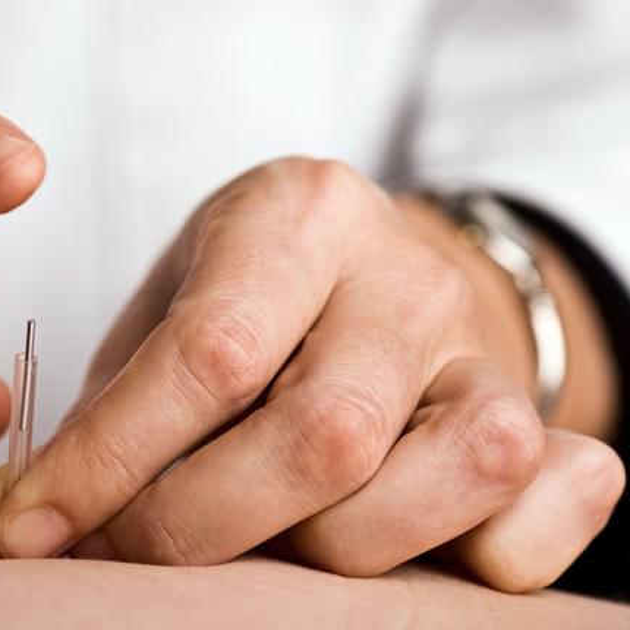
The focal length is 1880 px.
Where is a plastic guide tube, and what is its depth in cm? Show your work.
Pixel: (22, 409)
Edges: (8, 491), (31, 320)
Apparent size = sqrt((31 - 8)**2 + (491 - 320)**2) = 173 px
Actual size ~ 3.3 cm
Distance from the camera = focal length * actual size / apparent size = 1880 * 3.3 / 173 = 35.9 cm
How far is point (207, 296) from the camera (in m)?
0.350
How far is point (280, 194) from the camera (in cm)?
38.0
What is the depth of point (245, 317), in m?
0.348
